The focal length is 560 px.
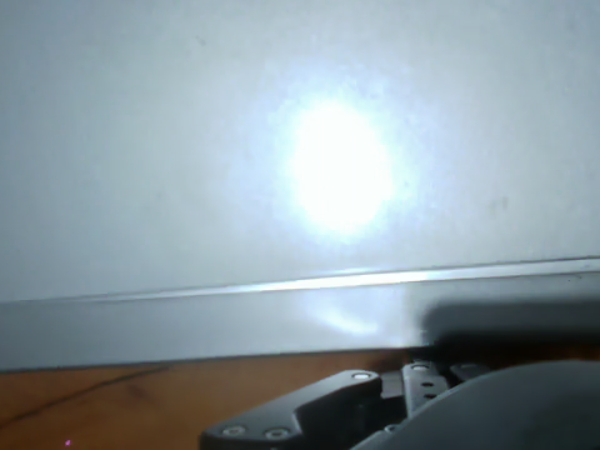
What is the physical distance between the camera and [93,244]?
0.653 ft

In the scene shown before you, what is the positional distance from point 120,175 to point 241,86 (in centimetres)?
5.3

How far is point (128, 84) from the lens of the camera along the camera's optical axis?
0.213 meters

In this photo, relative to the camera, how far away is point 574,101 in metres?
0.174

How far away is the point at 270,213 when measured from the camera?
18.8 cm

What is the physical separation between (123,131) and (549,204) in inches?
5.76

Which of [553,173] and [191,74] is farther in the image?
[191,74]

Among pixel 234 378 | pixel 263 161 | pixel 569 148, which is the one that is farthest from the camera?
pixel 234 378

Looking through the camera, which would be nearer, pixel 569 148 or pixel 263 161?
pixel 569 148

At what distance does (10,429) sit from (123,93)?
16.31 inches

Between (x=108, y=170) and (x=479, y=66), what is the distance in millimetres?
131

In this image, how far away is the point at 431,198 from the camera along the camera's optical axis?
0.585 feet

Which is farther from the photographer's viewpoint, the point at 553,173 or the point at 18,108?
the point at 18,108

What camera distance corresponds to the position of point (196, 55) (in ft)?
0.685

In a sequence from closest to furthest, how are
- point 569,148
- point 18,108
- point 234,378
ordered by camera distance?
point 569,148, point 18,108, point 234,378

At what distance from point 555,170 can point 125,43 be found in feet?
0.517

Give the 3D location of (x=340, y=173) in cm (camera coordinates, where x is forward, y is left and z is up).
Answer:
(18.9, -1.4, 1.7)

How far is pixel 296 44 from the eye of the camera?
0.663 feet

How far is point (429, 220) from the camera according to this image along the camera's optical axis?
0.584 ft

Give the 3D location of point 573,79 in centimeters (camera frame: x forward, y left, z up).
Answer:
(17.5, -8.6, 4.6)

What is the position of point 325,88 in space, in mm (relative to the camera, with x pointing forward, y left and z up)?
(200, -9, 48)

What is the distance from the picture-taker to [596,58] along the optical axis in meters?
0.175
